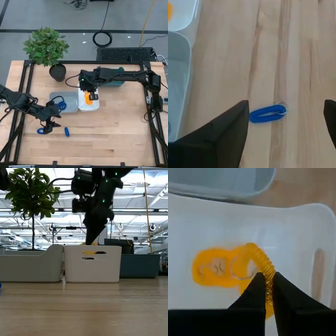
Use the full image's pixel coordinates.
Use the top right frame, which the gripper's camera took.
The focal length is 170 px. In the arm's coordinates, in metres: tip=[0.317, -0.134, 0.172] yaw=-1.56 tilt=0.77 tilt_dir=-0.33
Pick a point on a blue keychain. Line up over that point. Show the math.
Blue keychain: pixel (268, 112)
Going straight down, the gripper lands at: (242, 126)
Offset right in the picture: about 0.042 m
Offset up in the picture: about 0.023 m
Picture right, in the arm's axes = (cos(yaw), sin(yaw)) = (cos(-1.56), sin(-1.56)) = (0.011, -1.000)
Picture up, in the arm's axes = (-sin(yaw), cos(yaw)) = (1.000, 0.011)
Move = offset right * picture right + offset up * picture up = 0.042 * (0.011, -1.000) + 0.023 * (1.000, 0.011) = (0.023, -0.042) m
Target = tip + move = (0.317, -0.134) + (0.023, -0.042) = (0.340, -0.176) m
Length of the move = sqrt(0.023^2 + (-0.042)^2) = 0.048 m
Already lined up (within 0.02 m)? 0.048 >= 0.02, so no
